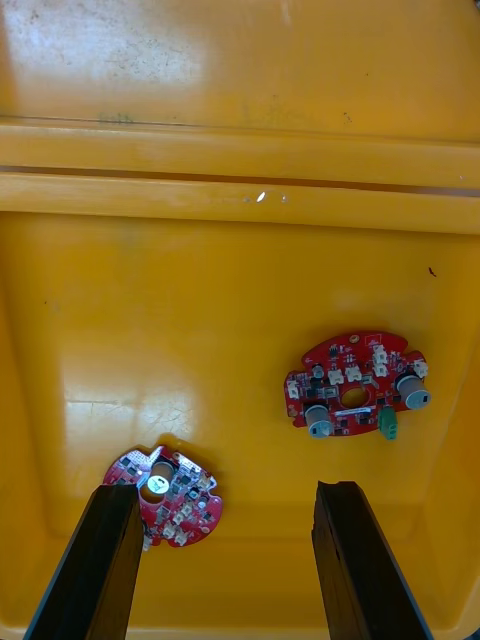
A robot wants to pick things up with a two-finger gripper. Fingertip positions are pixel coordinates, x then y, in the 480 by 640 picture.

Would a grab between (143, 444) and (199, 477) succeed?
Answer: No

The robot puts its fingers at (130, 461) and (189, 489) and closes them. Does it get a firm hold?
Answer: Yes

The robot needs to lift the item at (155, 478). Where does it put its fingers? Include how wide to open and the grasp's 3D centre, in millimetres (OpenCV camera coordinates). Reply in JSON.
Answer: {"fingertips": [[133, 471], [186, 479]], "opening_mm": 38, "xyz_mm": [-50, 117, 277]}

